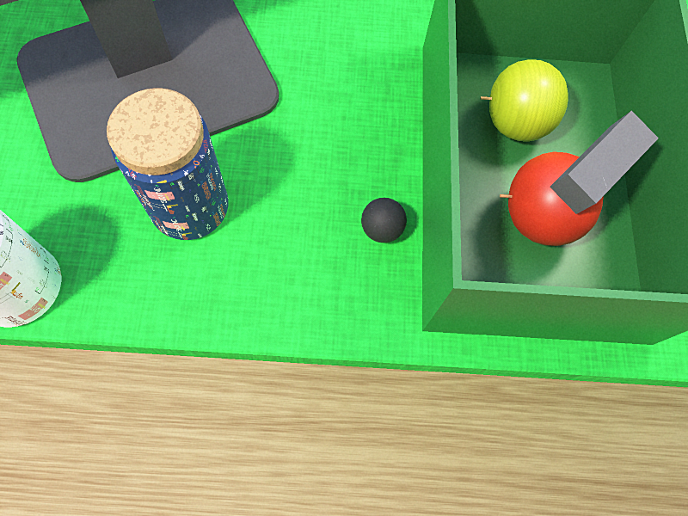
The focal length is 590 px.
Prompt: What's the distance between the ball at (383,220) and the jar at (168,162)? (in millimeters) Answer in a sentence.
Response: The real-world distance between the ball at (383,220) and the jar at (168,162) is approximately 183 millimetres.

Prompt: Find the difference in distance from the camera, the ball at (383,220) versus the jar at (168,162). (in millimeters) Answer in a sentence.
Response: The depth of the ball at (383,220) minus the depth of the jar at (168,162) comes out to 94 millimetres.

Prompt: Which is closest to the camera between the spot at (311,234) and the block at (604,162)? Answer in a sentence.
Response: Between the spot at (311,234) and the block at (604,162), the lens is nearest to the block at (604,162).

